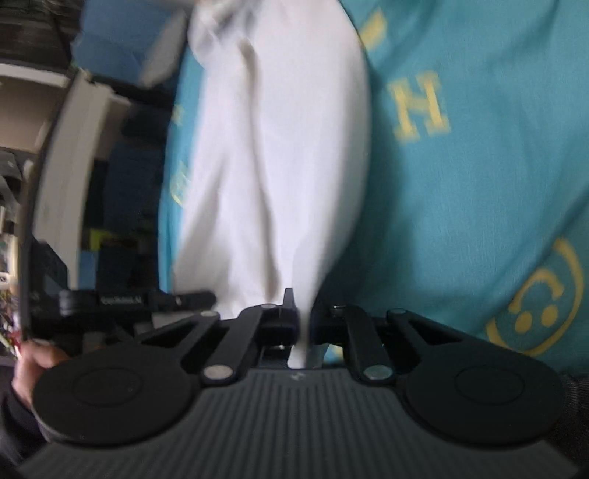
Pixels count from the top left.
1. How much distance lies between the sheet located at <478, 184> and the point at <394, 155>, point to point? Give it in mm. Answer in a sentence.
The direct distance between the sheet located at <478, 184> and the point at <394, 155> works out to 66 mm.
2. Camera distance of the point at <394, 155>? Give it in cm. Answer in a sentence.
Seen from the camera, the point at <394, 155> lies at a depth of 18.8 cm.
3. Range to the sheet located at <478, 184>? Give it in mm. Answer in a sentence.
The sheet located at <478, 184> lies at roughly 147 mm from the camera.
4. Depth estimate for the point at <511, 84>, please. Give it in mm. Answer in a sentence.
In this image, the depth of the point at <511, 84> is roughly 131 mm.
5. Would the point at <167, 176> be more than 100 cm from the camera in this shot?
no
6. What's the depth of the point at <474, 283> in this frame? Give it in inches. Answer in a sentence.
From the lens, the point at <474, 283> is about 5.5 in away.
